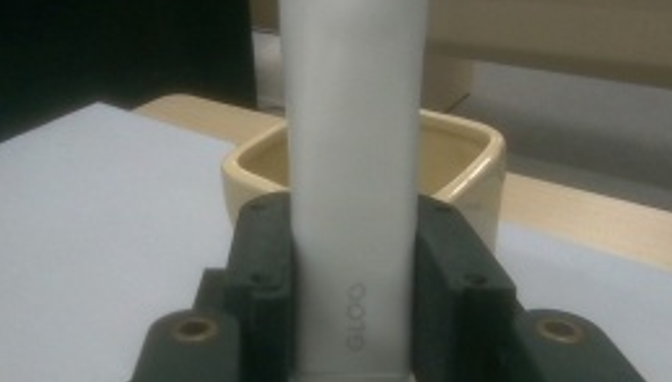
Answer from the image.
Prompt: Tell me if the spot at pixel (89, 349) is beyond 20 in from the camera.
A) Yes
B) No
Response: B) No

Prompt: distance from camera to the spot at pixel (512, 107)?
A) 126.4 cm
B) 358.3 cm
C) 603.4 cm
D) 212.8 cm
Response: D) 212.8 cm

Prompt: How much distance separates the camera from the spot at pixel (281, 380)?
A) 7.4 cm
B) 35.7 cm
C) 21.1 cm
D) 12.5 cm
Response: A) 7.4 cm

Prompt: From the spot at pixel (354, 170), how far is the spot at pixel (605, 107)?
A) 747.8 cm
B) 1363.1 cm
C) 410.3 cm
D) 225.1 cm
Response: D) 225.1 cm

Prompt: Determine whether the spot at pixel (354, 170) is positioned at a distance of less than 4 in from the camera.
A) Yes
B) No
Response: A) Yes

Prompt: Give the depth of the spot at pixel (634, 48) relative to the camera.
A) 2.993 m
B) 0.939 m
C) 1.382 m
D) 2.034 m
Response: C) 1.382 m

